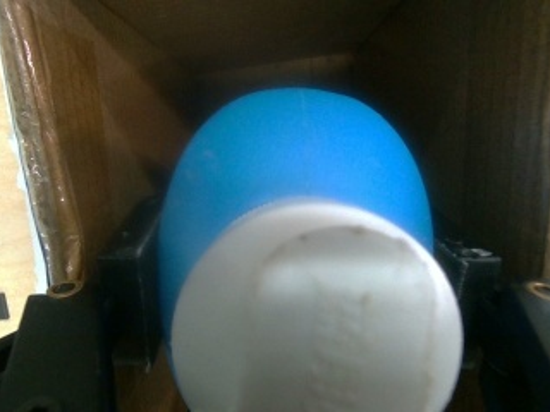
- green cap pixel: not in this picture
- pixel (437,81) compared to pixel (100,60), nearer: pixel (100,60)
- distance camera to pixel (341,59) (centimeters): 21.0
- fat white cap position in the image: (317,313)
